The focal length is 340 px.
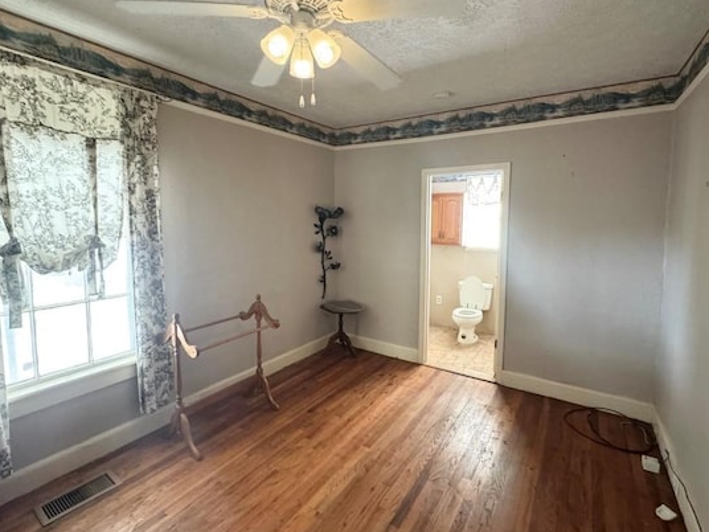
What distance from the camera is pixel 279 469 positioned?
2.22 m

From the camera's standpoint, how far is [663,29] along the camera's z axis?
1630 mm

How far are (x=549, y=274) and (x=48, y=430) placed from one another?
3.57 meters

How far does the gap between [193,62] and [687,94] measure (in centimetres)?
318

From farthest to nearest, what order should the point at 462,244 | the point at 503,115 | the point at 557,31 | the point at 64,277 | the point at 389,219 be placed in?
the point at 462,244 → the point at 389,219 → the point at 503,115 → the point at 64,277 → the point at 557,31

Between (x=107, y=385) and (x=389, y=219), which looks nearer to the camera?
(x=107, y=385)

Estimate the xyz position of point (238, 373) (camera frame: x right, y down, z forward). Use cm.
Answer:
(-101, 94, 318)

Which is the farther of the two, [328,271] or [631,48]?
[328,271]

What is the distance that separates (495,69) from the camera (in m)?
2.19

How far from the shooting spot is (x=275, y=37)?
1214 mm

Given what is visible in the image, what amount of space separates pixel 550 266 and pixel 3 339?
142 inches

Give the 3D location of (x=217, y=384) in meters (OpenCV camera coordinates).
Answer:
(-1.13, 0.98, 3.02)

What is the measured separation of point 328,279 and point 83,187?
2.45 m

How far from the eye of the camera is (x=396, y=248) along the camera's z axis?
144 inches

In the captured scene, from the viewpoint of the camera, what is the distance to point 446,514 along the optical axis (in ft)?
6.02

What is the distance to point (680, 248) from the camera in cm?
199

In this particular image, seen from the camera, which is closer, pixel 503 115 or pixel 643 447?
pixel 643 447

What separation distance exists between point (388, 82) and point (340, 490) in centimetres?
220

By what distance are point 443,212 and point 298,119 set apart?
2387 mm

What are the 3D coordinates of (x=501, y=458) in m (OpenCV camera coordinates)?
(0.97, 1.24, 2.23)

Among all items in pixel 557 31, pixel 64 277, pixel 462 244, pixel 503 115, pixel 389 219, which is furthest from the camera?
pixel 462 244

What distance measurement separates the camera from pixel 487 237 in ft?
15.0

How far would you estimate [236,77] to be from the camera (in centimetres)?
249
